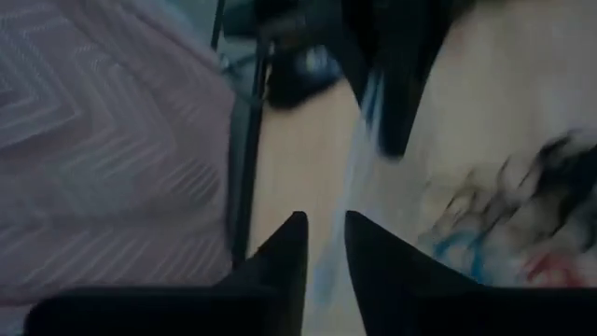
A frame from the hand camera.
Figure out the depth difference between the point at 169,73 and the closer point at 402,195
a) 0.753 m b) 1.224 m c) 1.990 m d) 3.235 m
a) 0.753 m
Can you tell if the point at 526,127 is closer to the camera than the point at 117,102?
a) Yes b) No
a) Yes
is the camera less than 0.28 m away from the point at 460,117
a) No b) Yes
a) No
